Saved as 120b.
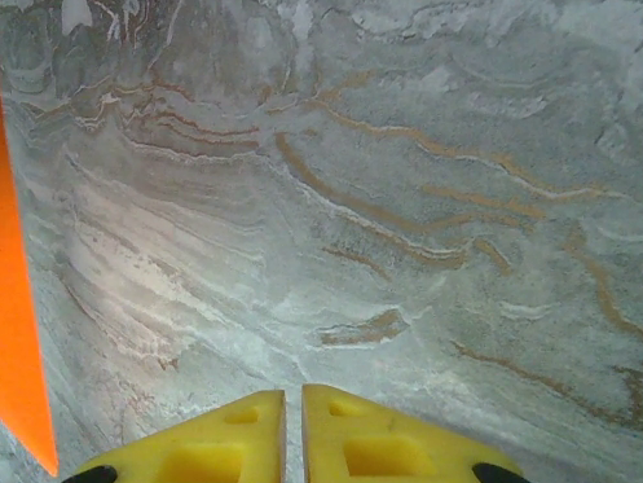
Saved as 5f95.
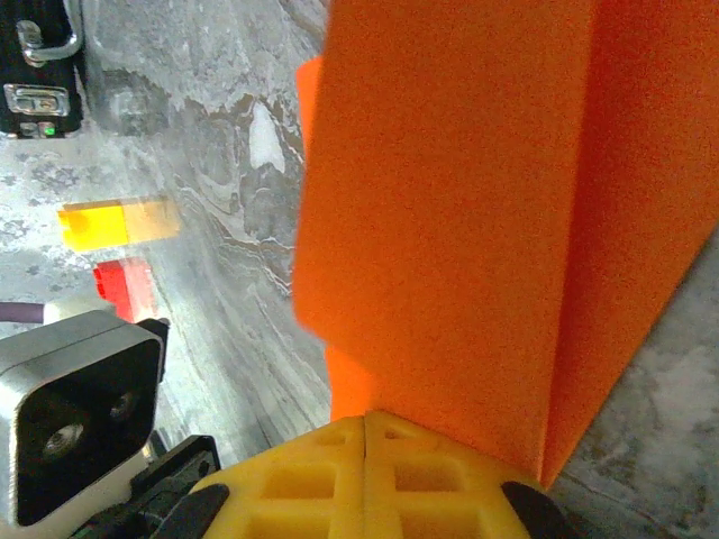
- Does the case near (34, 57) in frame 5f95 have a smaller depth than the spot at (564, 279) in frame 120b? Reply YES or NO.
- NO.
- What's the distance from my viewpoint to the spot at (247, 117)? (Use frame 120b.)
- 0.127 m.
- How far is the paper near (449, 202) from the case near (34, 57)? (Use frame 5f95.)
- 0.383 m.
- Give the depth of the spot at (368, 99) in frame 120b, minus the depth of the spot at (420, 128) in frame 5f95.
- 0.038 m.
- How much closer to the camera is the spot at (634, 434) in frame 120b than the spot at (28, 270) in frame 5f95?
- 0.463 m.
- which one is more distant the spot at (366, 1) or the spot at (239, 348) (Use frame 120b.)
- The spot at (239, 348).
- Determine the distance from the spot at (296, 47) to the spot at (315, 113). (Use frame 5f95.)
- 0.019 m.
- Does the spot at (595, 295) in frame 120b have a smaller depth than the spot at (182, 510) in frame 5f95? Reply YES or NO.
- NO.
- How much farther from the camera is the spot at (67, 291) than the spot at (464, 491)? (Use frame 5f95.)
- 0.518 m.
